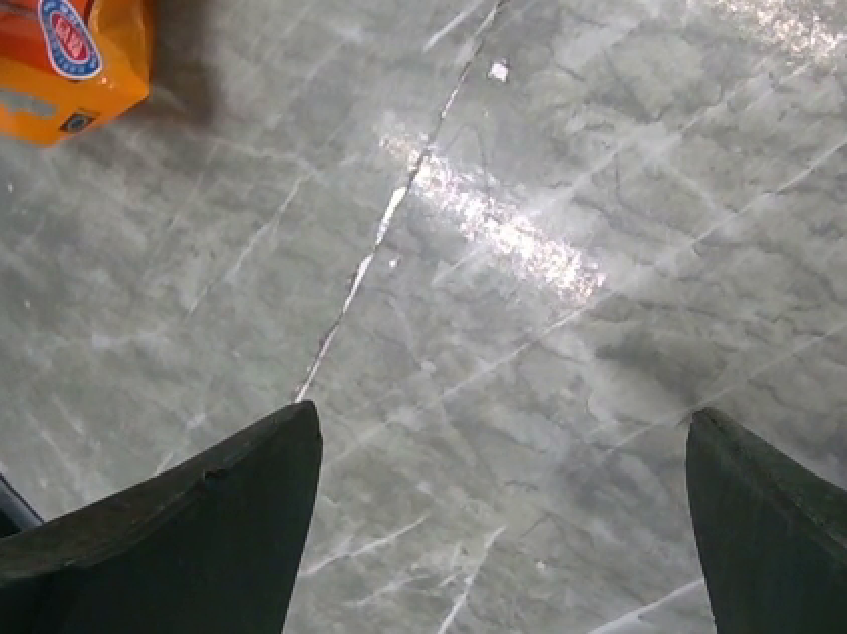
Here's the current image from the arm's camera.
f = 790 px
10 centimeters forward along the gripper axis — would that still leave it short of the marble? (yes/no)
no
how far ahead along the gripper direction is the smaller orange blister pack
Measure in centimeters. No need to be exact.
around 12 centimeters
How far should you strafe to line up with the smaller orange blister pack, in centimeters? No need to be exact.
left by 13 centimeters
